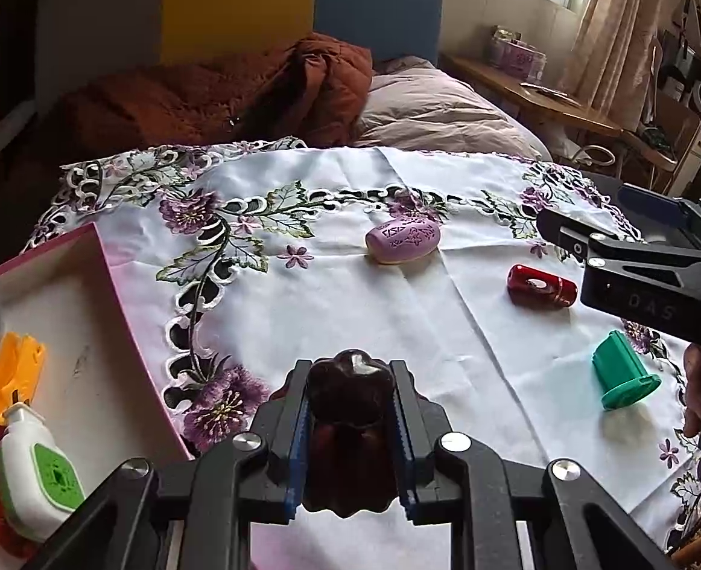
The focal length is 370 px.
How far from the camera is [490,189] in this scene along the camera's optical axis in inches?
18.05

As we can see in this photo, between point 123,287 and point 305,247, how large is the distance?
6.17 inches

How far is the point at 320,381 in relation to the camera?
0.099m

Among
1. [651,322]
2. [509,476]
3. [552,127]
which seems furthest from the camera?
[552,127]

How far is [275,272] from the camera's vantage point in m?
0.290

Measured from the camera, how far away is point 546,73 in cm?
129.3

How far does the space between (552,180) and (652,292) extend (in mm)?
501

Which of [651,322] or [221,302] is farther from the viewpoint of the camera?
[221,302]

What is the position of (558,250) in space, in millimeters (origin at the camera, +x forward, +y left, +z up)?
(384, -243, 39)

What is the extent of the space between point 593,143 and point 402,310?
121.6 centimetres

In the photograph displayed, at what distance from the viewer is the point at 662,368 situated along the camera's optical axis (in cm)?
27.5

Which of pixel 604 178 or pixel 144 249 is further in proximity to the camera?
pixel 604 178

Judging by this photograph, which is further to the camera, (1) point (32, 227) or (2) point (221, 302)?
(1) point (32, 227)

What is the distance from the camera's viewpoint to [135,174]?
34.8cm

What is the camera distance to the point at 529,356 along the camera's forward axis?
27.1 cm

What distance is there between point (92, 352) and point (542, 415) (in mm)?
319

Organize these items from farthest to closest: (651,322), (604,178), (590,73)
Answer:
(590,73), (604,178), (651,322)

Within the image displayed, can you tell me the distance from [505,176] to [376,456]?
504 mm

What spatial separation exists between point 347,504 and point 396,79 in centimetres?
83.3

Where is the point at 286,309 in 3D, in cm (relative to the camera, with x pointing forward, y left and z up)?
(26.6, 4.6, -1.8)

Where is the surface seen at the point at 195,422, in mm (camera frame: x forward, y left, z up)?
(195, 91, -82)

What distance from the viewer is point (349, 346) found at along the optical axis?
0.829 feet

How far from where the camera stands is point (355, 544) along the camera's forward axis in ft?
0.523
